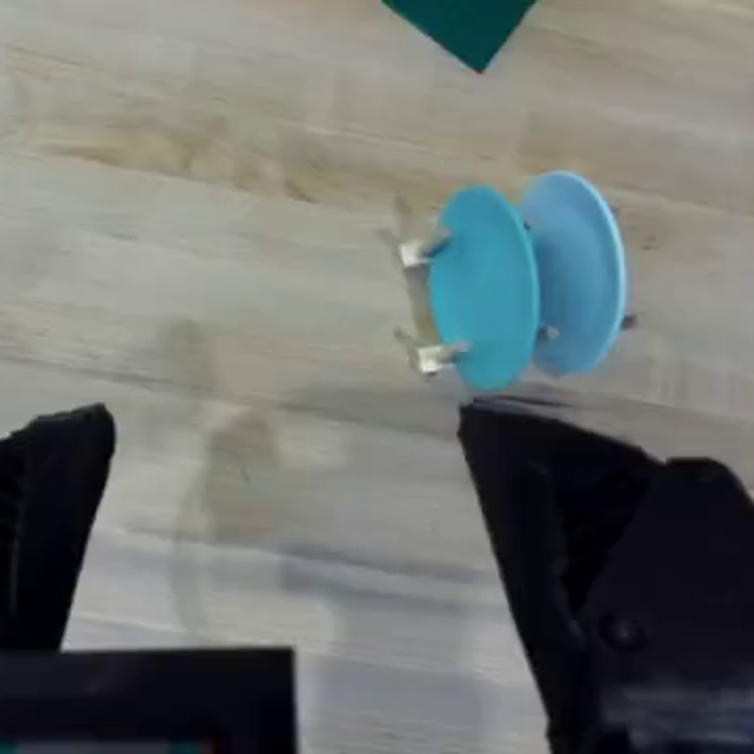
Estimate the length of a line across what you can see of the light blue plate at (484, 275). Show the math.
True size ≈ 11.3 cm
Edges: (482, 187), (482, 388)
Apparent size = 388 − 187 = 201 px
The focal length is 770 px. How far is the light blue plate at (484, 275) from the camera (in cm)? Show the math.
Distance = focal length × true size ÷ apparent size = 770 × 11.3 ÷ 201 = 43.3 cm
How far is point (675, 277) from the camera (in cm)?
50.7
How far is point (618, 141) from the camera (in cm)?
51.1
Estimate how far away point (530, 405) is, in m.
0.494
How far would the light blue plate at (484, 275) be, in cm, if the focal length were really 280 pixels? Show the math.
Distance = focal length × true size ÷ apparent size = 280 × 11.3 ÷ 201 = 15.7 cm
